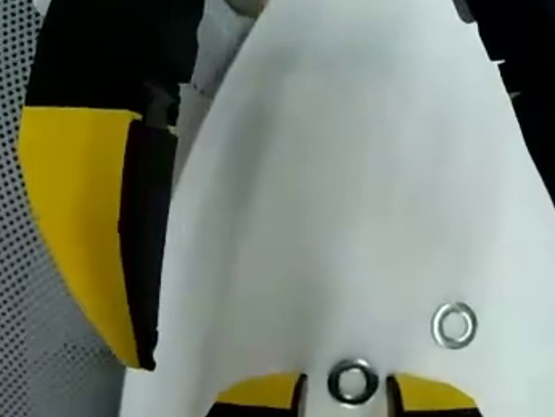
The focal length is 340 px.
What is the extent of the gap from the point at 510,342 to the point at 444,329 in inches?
1.21

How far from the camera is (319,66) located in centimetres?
16.6

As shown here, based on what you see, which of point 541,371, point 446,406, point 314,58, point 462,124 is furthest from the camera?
point 314,58

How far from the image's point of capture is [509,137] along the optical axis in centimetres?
13.5

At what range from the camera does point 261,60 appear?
0.175 m

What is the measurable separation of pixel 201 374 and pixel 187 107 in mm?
132

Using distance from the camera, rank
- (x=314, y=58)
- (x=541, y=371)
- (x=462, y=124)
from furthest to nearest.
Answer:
(x=314, y=58) → (x=462, y=124) → (x=541, y=371)

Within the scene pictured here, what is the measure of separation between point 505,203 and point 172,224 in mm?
149

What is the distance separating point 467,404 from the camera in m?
0.067

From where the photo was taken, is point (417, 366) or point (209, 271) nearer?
point (417, 366)

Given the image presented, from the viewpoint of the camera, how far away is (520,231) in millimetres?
120

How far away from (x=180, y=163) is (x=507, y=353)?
0.170 meters

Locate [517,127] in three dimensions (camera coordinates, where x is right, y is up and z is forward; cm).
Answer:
(11.7, 4.3, 13.6)

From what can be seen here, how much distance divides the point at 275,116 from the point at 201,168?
1.67 inches

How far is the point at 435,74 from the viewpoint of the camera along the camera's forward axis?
0.154 meters

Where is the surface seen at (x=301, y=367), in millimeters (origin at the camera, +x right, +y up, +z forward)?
(8, -61, 120)

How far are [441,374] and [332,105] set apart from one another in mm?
128

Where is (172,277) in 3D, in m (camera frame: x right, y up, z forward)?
(-0.046, -0.029, 0.142)

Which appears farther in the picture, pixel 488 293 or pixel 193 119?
pixel 193 119

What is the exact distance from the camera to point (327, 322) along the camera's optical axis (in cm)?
12.4

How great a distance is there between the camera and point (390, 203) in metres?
0.135

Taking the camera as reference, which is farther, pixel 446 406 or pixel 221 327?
pixel 221 327

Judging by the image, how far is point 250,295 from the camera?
13.4 centimetres
